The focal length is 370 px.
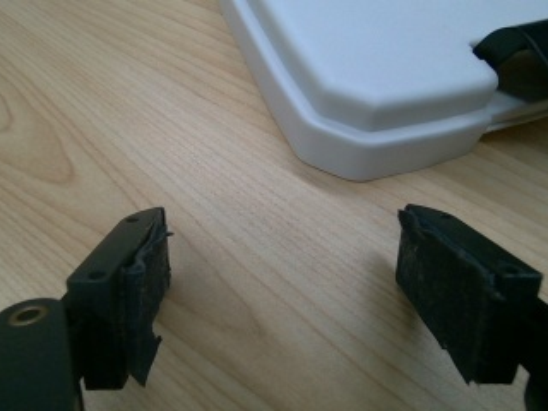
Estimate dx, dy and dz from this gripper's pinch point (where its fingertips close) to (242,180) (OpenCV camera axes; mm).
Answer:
(-13, -15, 12)

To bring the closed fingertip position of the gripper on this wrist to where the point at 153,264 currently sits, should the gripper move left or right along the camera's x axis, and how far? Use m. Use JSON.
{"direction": "left", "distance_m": 0.027}

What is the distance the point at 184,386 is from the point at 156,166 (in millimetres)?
70

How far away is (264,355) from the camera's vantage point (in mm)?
98

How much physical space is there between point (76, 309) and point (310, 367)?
0.06m

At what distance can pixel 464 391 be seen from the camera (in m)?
0.10

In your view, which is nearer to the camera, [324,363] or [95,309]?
[95,309]

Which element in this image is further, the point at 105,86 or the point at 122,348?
the point at 105,86

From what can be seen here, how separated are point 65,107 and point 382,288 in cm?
13.0

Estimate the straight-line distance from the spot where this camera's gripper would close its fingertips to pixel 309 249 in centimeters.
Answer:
1.1

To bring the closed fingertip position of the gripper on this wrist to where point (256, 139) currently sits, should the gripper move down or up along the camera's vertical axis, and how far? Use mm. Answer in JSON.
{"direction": "up", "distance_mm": 30}

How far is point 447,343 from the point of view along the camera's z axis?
0.07 meters

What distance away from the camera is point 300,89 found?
12.0 centimetres

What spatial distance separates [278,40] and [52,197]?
0.303 ft

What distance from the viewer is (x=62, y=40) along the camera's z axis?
156mm

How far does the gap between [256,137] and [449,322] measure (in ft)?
0.28

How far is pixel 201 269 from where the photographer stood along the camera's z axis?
0.11m

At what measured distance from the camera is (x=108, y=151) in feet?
0.42

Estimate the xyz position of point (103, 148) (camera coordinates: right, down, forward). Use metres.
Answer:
(-0.060, -0.020, 0.128)

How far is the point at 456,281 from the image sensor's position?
7.0 centimetres

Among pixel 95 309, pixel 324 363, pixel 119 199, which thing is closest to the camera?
pixel 95 309

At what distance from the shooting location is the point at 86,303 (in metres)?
0.06

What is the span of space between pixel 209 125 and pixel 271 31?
39 mm

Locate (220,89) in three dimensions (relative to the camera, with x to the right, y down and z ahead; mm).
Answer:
(-21, -45, 145)

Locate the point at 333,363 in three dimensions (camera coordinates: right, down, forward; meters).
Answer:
(0.015, 0.041, 0.098)

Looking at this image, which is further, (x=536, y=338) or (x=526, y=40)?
(x=526, y=40)

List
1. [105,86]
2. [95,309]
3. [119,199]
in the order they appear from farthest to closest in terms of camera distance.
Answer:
[105,86] > [119,199] > [95,309]
